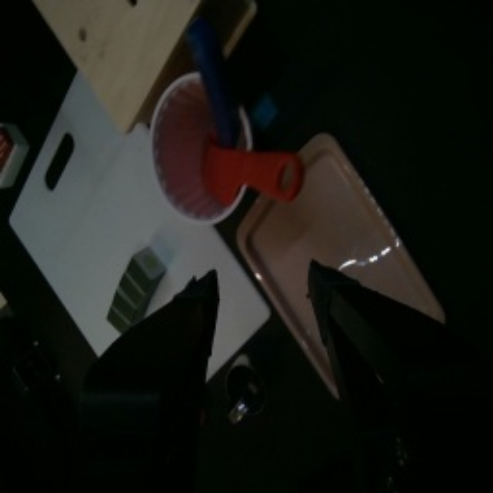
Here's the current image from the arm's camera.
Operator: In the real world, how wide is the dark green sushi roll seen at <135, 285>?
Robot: approx. 1.7 inches
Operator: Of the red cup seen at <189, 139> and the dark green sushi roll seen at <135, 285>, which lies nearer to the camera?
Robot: the red cup
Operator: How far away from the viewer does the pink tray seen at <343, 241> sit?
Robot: approx. 13.5 inches
